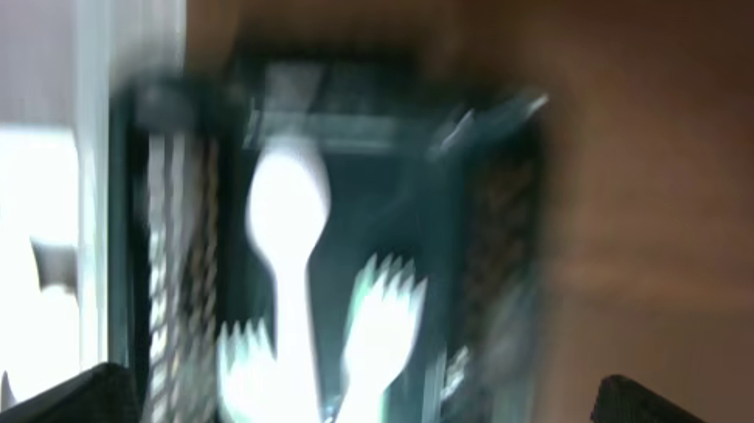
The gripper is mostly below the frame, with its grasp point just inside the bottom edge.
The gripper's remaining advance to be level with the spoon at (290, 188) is 13.4 centimeters.
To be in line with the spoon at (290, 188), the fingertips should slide 3.1 centimeters to the left.
